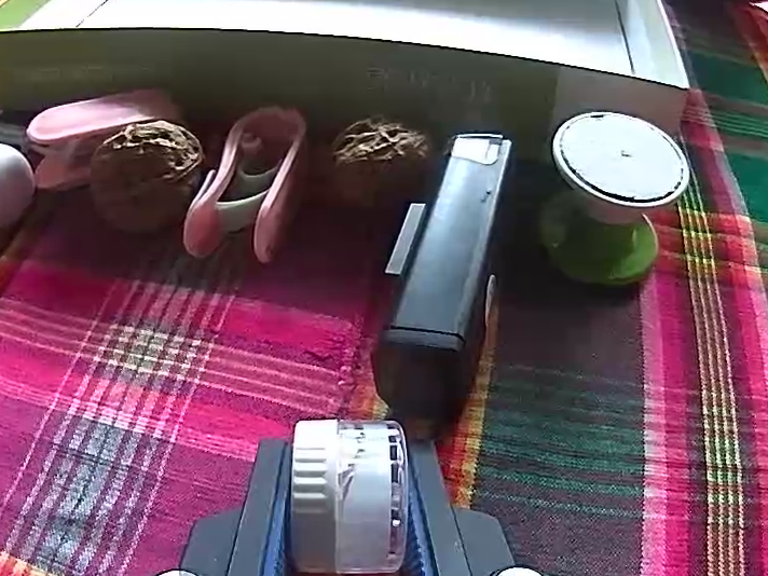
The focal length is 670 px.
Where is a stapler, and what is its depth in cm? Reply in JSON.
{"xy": [447, 260], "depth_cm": 13.3}
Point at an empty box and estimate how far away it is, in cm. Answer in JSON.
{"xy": [652, 23], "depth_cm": 19.7}
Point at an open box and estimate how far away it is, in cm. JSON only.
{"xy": [344, 44], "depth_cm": 17.3}
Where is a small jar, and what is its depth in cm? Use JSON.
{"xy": [350, 494], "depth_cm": 9.8}
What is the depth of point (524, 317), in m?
0.155
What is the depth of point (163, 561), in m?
0.119
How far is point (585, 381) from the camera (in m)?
0.142
